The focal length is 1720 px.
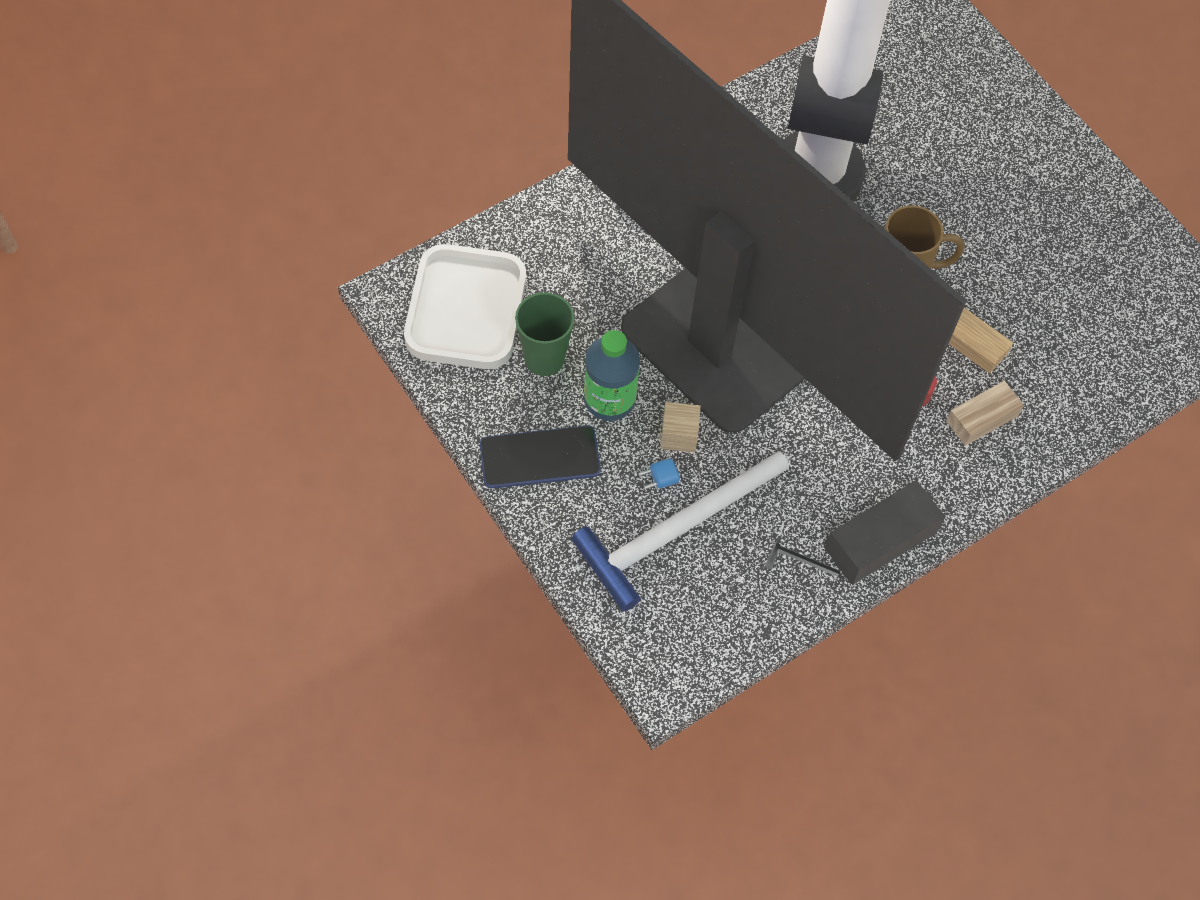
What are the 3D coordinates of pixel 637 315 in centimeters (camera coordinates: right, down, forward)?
(4.8, -17.4, 222.1)

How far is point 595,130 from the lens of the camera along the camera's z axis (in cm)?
209.7

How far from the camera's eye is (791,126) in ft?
7.14

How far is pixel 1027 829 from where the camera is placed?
9.038 ft

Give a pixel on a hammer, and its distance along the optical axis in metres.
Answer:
(668, 530), 2.071 metres

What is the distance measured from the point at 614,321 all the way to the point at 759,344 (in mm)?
190

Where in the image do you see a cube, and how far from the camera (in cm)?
[680, 427], 211.2 cm

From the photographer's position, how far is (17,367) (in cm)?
306.9

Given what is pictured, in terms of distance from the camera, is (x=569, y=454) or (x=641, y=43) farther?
(x=569, y=454)

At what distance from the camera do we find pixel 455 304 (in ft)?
7.31

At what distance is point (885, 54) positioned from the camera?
2.44 metres

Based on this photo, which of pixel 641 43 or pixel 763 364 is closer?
pixel 641 43

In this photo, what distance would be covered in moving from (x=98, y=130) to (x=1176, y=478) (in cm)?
210.9

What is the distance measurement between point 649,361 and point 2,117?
172.8cm

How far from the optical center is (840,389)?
6.642ft

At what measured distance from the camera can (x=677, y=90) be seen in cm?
188.2

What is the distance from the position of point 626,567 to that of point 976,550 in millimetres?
1100

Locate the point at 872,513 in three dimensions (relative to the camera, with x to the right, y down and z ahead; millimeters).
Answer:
(327, 76, 2062)

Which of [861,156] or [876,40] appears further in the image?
[861,156]
